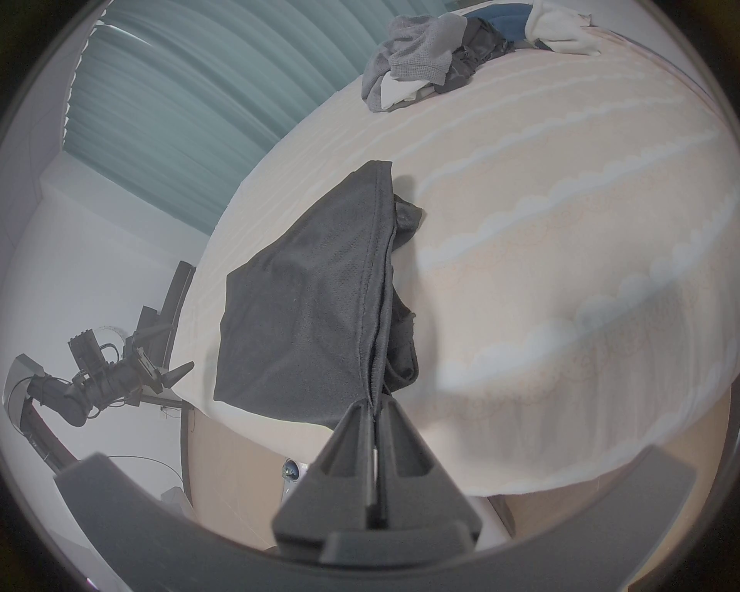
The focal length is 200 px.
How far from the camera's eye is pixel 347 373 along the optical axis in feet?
0.38

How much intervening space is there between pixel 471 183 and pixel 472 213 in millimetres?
32

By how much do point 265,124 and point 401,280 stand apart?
5.919ft

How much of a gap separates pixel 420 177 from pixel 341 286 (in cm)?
12.5

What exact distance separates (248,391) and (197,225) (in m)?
2.74

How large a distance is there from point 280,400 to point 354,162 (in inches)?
11.69

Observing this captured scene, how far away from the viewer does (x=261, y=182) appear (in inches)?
24.79

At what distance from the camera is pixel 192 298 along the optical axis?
0.67 metres

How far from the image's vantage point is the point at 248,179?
102.0 cm

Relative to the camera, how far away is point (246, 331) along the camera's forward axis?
0.677 ft

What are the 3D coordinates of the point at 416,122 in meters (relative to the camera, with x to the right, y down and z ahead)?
(0.061, -0.229, 0.208)

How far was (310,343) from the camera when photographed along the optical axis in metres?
0.14

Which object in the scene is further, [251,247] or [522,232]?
[251,247]

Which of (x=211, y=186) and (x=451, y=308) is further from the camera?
(x=211, y=186)

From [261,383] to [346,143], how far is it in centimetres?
38.3

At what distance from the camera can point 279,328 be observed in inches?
6.74

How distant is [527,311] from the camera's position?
3.39 inches

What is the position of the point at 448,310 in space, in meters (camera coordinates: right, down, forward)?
(0.046, 0.008, 0.112)

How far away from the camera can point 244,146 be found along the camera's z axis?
4.026 ft

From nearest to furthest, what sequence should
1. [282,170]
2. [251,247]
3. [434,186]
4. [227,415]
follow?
[434,186] < [227,415] < [251,247] < [282,170]

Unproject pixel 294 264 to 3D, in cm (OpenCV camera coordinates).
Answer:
(-7.4, -3.1, 18.7)

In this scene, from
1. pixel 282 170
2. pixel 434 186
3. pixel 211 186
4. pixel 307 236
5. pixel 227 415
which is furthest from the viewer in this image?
pixel 211 186

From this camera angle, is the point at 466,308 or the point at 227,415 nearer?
the point at 466,308
